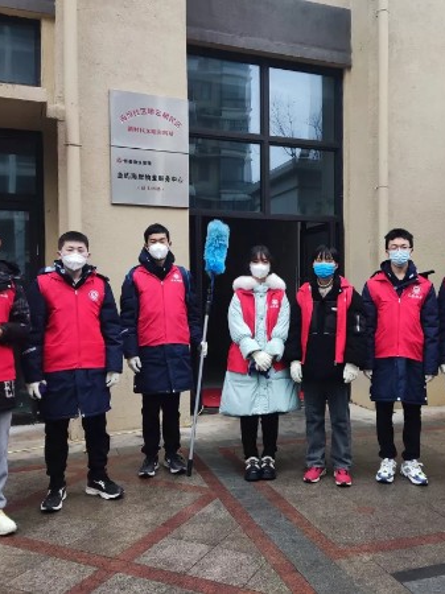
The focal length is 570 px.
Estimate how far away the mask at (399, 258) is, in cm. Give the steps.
Edge pixels: (388, 257), (411, 257)
True span across the line of sight ≈ 15.6 cm
Span in the image = 411 - 388 = 23 px
Distance = focal length · true span / span in the image = 570 · 15.6 / 23 = 386.6 cm
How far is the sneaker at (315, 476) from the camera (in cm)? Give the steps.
Edge pixels: (303, 474), (324, 474)
True span across the line of sight ≈ 15.0 cm
Span in the image = 324 - 303 = 21 px
Distance = focal length · true span / span in the image = 570 · 15.0 / 21 = 407.1 cm
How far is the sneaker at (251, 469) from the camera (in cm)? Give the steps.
Edge pixels: (253, 456), (253, 481)
True span across the line of sight ≈ 17.9 cm
Span in the image = 481 - 456 = 25 px
Distance = focal length · true span / span in the image = 570 · 17.9 / 25 = 408.1 cm
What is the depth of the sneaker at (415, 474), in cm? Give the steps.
Edge pixels: (400, 472), (425, 473)
True span across the line of sight ≈ 17.4 cm
Span in the image = √((425 - 400)² + (473 - 472)²) = 25 px
Distance = focal length · true span / span in the image = 570 · 17.4 / 25 = 396.7 cm
